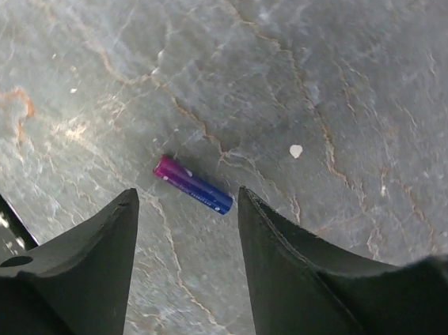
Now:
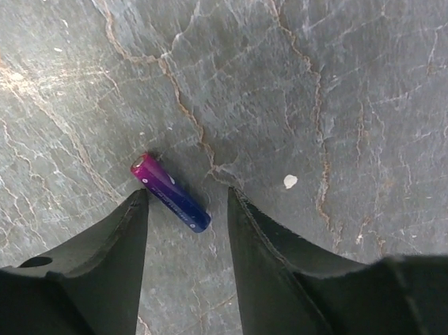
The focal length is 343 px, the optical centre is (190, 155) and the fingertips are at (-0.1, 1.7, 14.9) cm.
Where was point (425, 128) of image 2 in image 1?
[409, 71]
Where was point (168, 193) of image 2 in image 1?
[187, 185]
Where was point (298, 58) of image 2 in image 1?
[266, 42]
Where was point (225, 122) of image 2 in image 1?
[220, 112]
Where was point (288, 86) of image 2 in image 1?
[265, 68]
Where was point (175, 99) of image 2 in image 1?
[173, 104]
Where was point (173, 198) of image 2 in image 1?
[193, 189]
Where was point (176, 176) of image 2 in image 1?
[194, 169]
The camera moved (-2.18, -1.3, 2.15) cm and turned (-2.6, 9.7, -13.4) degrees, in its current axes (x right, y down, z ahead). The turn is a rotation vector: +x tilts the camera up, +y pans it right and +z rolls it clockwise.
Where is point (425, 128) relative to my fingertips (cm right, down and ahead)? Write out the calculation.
Match in image 1: (409, 71)
Lens distortion: small
Without the rotation = (409, 71) rotated by (2.6, -9.7, 13.4) degrees = (350, 105)
Parallax in x = 350 - 425 = -75 px
Pixels from centre = 350 - 190 = 160 px
Depth = (focal length × move right - pixels from centre × move ahead) / parallax = (343 × (-2.18) - 160 × 2.15) / (-75) = (-747.74 - 344) / (-75) = -1091.74 / (-75) = 14.6 cm
Right of the camera = (x - centre x) × depth / focal length = (425 - 190) × 14.6 / 343 = 10.0 cm
Down from the camera = (y - centre y) × depth / focal length = (128 - 155) × 14.6 / 343 = -1.1 cm
From the fingertips = (right, down, depth) - fingertips = (10.0, -1.1, 14.6) - (-0.1, 1.7, 14.9) = (10.1, -2.8, -0.3) cm
Between the fingers? no
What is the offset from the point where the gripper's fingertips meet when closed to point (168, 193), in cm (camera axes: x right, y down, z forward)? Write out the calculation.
Match in image 1: (187, 185)
Lens distortion: small
Without the rotation = (187, 185) rotated by (2.6, -9.7, 13.4) degrees = (124, 161)
Parallax in x = 124 - 168 = -44 px
Pixels from centre = 124 - 190 = -66 px
Depth = (focal length × move right - pixels from centre × move ahead) / parallax = (343 × (-2.18) - (-66) × 2.15) / (-44) = (-747.74 - (-141.9)) / (-44) = -605.84 / (-44) = 13.8 cm
Right of the camera = (x - centre x) × depth / focal length = (168 - 190) × 13.8 / 343 = -0.9 cm
Down from the camera = (y - centre y) × depth / focal length = (193 - 155) × 13.8 / 343 = 1.5 cm
From the fingertips = (right, down, depth) - fingertips = (-0.9, 1.5, 13.8) - (-0.1, 1.7, 14.9) = (-0.8, -0.2, -1.1) cm
Between the fingers? maybe
